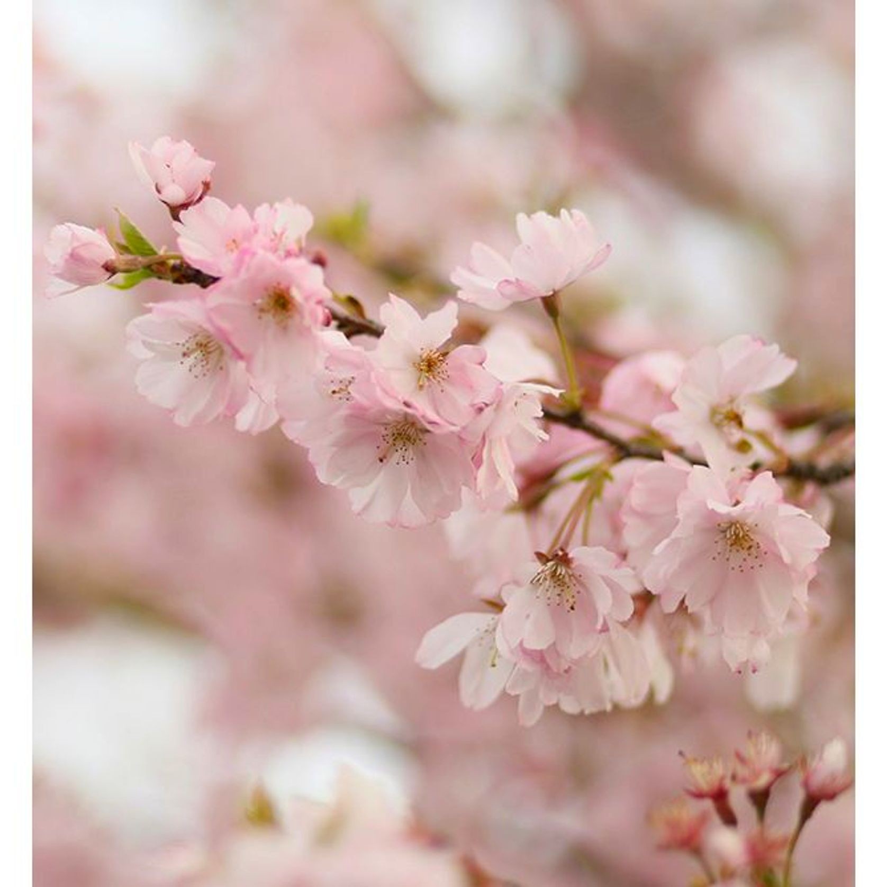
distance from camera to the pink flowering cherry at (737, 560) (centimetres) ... 35.7
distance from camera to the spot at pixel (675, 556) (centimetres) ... 35.7
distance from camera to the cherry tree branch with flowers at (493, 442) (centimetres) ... 34.4
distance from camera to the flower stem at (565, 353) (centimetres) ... 36.7
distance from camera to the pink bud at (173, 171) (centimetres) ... 33.9
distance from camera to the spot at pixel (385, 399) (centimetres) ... 33.1
